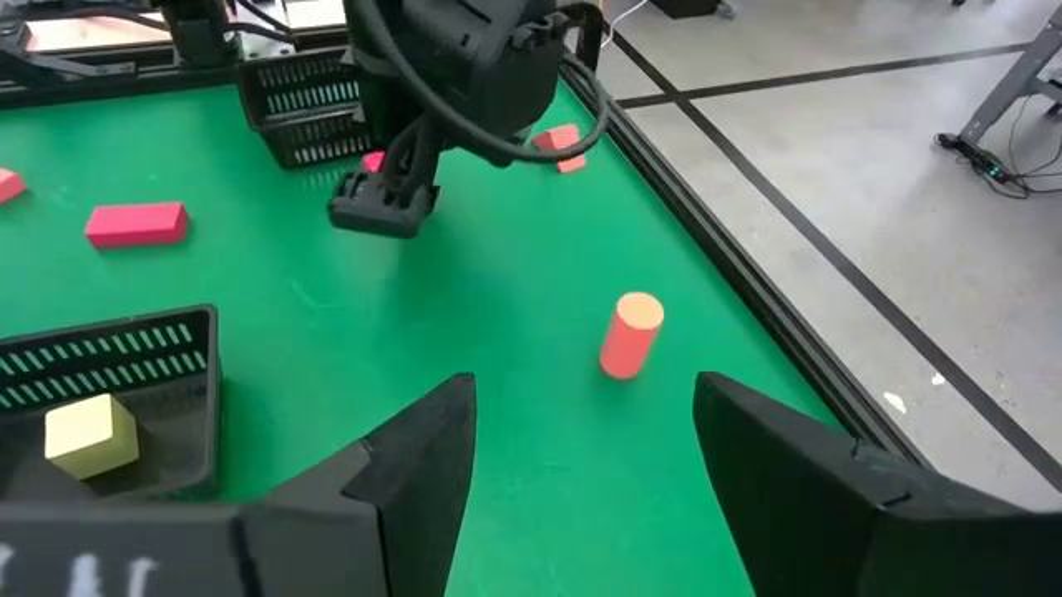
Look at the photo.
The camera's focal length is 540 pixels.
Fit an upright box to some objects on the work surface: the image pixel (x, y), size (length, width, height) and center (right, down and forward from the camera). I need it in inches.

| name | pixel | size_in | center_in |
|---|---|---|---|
| red cylinder block | [638, 317] | [1.2, 1.1, 2.4] | [2.5, 1.1, 13.8] |

